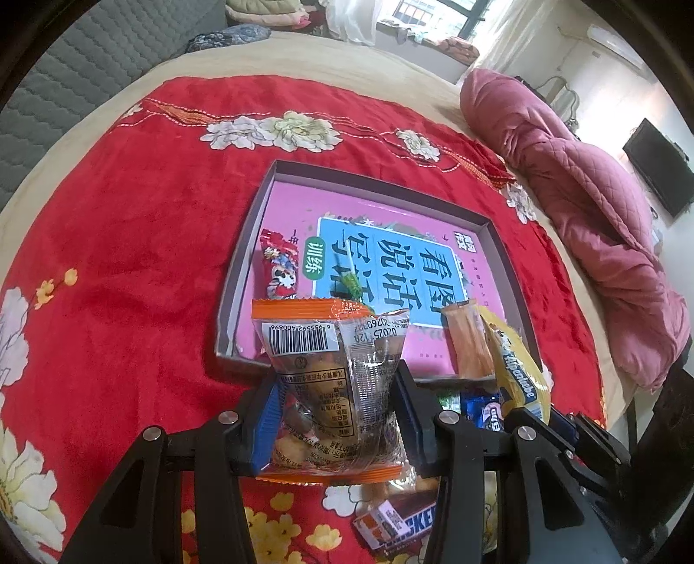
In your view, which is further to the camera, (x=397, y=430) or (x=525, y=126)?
(x=525, y=126)

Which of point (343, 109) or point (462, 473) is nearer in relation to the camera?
point (462, 473)

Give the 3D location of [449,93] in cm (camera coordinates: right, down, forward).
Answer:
(51.3, -97.2, 92.2)

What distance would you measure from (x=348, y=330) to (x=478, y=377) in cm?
16.6

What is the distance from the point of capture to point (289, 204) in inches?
10.64

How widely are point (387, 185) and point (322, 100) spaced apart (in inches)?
11.45

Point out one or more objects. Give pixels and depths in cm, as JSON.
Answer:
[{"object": "red floral blanket", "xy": [130, 226], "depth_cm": 19.5}]

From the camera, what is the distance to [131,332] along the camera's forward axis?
0.516 ft

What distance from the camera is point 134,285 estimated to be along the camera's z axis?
0.568 ft

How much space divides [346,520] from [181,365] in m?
0.160

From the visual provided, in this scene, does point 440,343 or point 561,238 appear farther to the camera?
point 561,238

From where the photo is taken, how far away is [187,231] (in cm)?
21.5

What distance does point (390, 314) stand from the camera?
0.112 m

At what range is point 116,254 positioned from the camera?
17.9cm

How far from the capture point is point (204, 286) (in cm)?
19.9

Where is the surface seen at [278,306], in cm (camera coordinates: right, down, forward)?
(-2.6, 0.4, 10.6)

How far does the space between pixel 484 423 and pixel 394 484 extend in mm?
101

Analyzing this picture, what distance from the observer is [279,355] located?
96 mm
